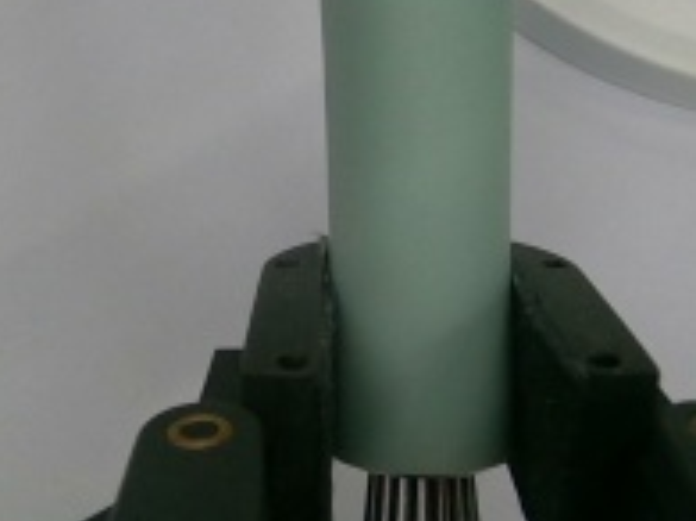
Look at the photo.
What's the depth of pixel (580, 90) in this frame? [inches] That's 7.7 inches.
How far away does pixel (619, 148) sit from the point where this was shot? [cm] Looks like 19.2 centimeters.
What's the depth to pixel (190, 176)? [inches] It's 7.0 inches away.
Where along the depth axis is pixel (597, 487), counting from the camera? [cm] 7.6 centimeters.
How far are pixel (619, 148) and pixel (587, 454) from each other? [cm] Roughly 13.4 centimeters.
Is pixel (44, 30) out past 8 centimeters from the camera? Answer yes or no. Yes.
